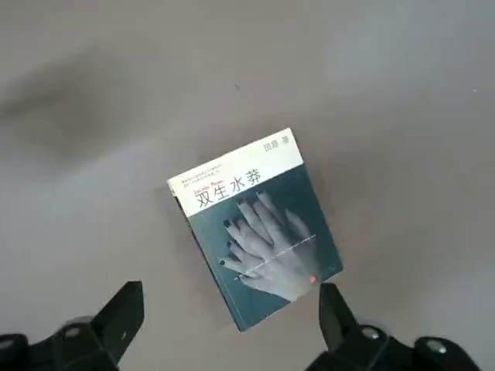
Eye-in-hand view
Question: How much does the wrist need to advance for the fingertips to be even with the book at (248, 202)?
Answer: Estimated 0.220 m.

